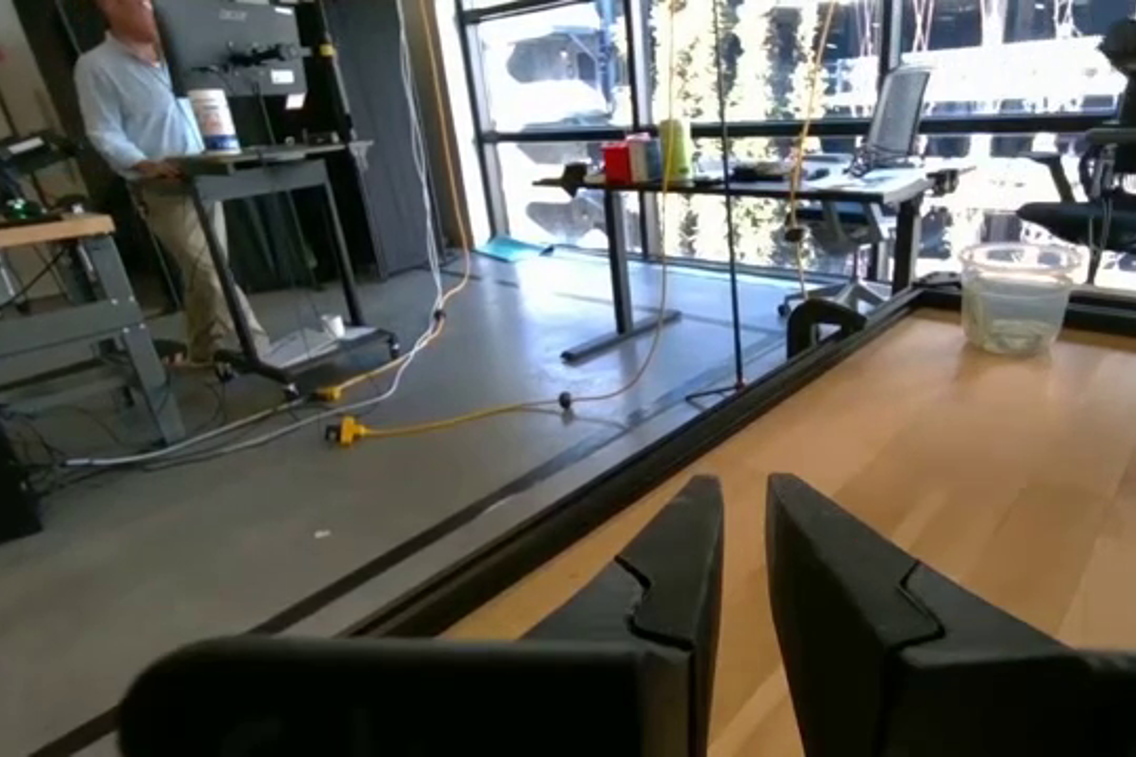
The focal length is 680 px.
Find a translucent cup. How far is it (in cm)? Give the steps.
Position in the image: (1015, 274)
Edge pixels: (1021, 244), (1021, 354)
Span in pixels = 354 - 244 = 110 px
Physical span ≈ 10.5 cm
Depth = focal length * physical span / span in pixels = 680 * 10.5 / 110 = 64.9 cm
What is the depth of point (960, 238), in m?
2.933
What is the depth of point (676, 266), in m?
4.052
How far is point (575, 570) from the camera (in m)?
0.386
